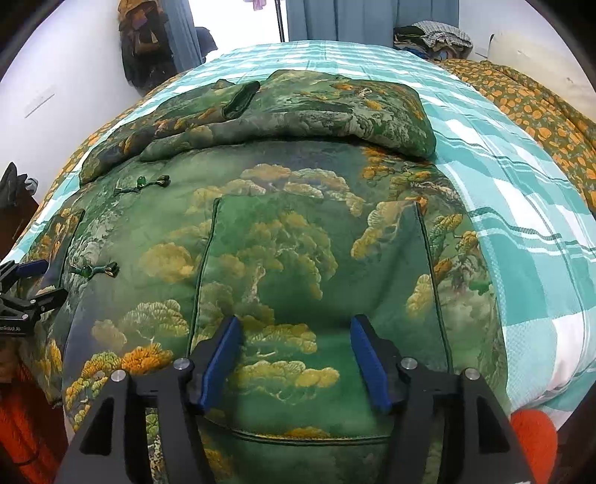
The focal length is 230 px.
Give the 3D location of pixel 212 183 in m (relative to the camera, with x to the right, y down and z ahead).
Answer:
(-0.061, -0.055, 0.156)

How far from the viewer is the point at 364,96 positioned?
0.684ft

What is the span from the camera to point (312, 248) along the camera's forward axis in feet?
0.379

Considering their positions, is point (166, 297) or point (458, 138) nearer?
point (166, 297)

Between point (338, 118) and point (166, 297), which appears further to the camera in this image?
point (338, 118)

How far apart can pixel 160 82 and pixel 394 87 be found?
8.251 ft

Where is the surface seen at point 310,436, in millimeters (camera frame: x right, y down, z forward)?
(6, 73, 72)

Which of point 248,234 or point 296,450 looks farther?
point 248,234

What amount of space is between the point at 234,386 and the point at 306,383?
0.032m

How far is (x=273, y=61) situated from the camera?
1.989ft

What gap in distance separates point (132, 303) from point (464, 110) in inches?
25.51

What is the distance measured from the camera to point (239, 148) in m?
0.187

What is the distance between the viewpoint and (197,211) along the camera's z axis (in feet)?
0.460

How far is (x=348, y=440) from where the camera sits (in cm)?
6.9

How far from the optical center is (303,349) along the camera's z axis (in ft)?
0.323

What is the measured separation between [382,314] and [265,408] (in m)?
0.069

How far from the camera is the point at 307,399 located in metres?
0.083

